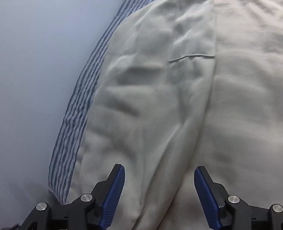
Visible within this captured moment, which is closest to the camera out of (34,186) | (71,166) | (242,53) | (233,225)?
(233,225)

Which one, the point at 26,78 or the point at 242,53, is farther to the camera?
the point at 26,78

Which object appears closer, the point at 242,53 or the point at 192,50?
the point at 242,53

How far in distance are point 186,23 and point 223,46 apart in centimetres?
8.7

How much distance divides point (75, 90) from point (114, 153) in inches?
11.38

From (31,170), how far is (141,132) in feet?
1.42

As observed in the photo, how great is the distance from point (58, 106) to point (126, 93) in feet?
0.98

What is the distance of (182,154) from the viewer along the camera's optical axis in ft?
0.49

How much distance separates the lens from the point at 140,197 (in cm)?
17.7

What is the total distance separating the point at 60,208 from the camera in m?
0.07

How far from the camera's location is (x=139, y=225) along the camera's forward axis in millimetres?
154

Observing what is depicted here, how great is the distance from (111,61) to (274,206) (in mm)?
326

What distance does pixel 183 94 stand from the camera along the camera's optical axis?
187 millimetres

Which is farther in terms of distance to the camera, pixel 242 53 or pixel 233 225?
pixel 242 53

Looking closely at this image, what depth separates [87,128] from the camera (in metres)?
0.31

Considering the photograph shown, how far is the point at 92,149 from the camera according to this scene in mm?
276

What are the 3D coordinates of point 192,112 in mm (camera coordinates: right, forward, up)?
(54, 161, 3)

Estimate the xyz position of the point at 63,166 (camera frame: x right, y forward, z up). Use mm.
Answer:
(-197, 351, -125)

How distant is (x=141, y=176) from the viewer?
0.19m

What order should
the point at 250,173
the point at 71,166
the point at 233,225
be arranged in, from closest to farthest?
the point at 233,225 → the point at 250,173 → the point at 71,166

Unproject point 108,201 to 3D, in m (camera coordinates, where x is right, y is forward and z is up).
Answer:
(-0.019, 0.077, -0.047)

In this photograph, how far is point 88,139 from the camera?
0.975ft

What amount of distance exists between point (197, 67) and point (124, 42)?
0.18 meters
